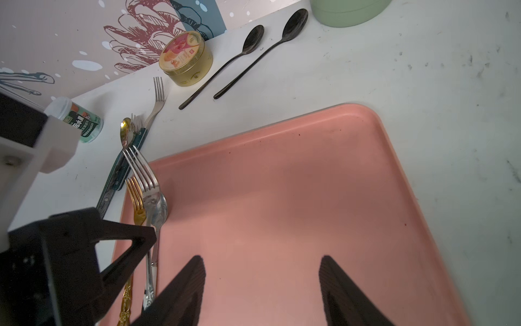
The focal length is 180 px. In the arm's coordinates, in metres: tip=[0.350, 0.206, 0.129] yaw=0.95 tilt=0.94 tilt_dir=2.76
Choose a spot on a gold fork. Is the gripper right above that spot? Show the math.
Gold fork: at (132, 187)
Where the gripper would land: (294, 259)
Error right in the image ≈ -0.244 m
Error up in the image ≈ 0.090 m
Image right, in the arm's axes = (cos(yaw), sin(yaw)) = (cos(0.95), sin(0.95)) = (0.582, 0.813)
Image up, in the arm's axes = (-sin(yaw), cos(yaw)) = (-0.813, 0.582)
Move = error right × image right + error up × image up = -0.244 × (0.582, 0.813) + 0.090 × (-0.813, 0.582) = (-0.215, -0.146) m
Target = tip + move = (0.350, 0.206) + (-0.215, -0.146) = (0.135, 0.060) m
Distance to move = √((-0.215)² + (-0.146)²) = 0.260 m
Lined up (within 0.02 m)? 0.260 ≥ 0.02, so no
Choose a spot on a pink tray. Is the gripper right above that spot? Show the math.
Pink tray: at (294, 191)
Where the gripper would land: (294, 259)
Error right in the image ≈ 0.004 m
Error up in the image ≈ 0.070 m
Image right, in the arm's axes = (cos(yaw), sin(yaw)) = (cos(0.95), sin(0.95)) = (0.582, 0.813)
Image up, in the arm's axes = (-sin(yaw), cos(yaw)) = (-0.813, 0.582)
Move = error right × image right + error up × image up = 0.004 × (0.582, 0.813) + 0.070 × (-0.813, 0.582) = (-0.055, 0.044) m
Target = tip + move = (0.350, 0.206) + (-0.055, 0.044) = (0.295, 0.250) m
Distance to move = √((-0.055)² + 0.044²) = 0.070 m
Lined up (within 0.02 m)? 0.070 ≥ 0.02, so no
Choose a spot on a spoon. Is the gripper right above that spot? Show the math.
Spoon: at (295, 24)
Where the gripper would land: (294, 259)
Error right in the image ≈ 0.027 m
Error up in the image ≈ 0.345 m
Image right, in the arm's axes = (cos(yaw), sin(yaw)) = (cos(0.95), sin(0.95)) = (0.582, 0.813)
Image up, in the arm's axes = (-sin(yaw), cos(yaw)) = (-0.813, 0.582)
Move = error right × image right + error up × image up = 0.027 × (0.582, 0.813) + 0.345 × (-0.813, 0.582) = (-0.265, 0.223) m
Target = tip + move = (0.350, 0.206) + (-0.265, 0.223) = (0.085, 0.429) m
Distance to move = √((-0.265)² + 0.223²) = 0.346 m
Lined up (within 0.02 m)? 0.346 ≥ 0.02, so no
